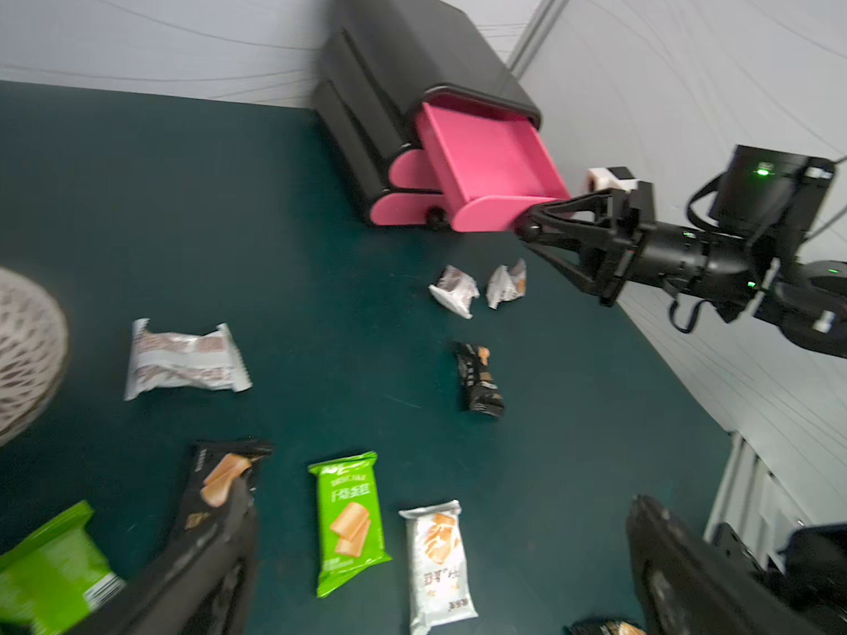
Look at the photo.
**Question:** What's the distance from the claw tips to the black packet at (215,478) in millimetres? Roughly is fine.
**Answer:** The gap is 219 millimeters.

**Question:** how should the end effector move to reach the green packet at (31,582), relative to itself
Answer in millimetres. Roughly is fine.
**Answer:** You'd move 195 millimeters to the left, 102 millimeters down and 39 millimeters forward.

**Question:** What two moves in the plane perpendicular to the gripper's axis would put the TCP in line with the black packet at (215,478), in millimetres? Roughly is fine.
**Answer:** To line the gripper up with the black packet at (215,478) in its own frame, it should move 150 millimeters to the left and 118 millimeters down.

